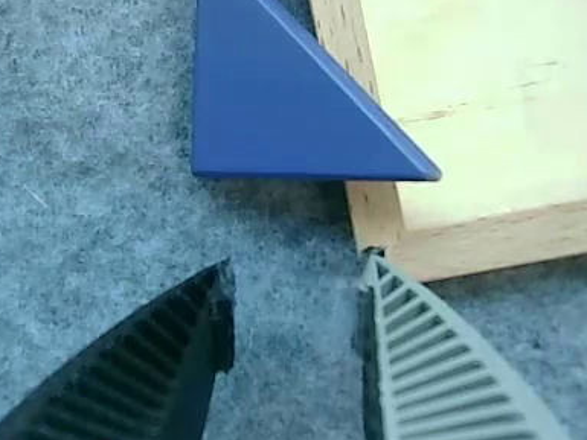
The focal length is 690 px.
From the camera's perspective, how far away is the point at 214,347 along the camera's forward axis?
117 millimetres

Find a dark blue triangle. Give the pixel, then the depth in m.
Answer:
(273, 96), 0.122 m

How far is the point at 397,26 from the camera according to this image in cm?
13.6

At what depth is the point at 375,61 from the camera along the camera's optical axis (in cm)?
13.5

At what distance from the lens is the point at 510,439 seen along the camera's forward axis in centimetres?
8.4

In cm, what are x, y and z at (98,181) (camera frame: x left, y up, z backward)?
(4.0, 0.8, -13.8)

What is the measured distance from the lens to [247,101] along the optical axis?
0.407ft

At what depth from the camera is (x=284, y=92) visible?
0.398 feet

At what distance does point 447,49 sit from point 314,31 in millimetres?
26

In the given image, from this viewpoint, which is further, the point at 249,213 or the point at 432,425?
the point at 249,213

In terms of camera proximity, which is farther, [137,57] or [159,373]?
[137,57]

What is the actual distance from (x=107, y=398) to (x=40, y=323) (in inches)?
2.03

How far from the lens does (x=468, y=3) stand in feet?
0.44

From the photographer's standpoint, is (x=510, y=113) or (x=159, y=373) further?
(x=510, y=113)

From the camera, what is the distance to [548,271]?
0.440 ft

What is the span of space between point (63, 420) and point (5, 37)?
88 millimetres

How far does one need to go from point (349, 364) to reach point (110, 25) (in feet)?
0.28

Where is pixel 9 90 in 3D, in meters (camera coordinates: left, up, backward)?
(0.059, 0.027, -0.140)
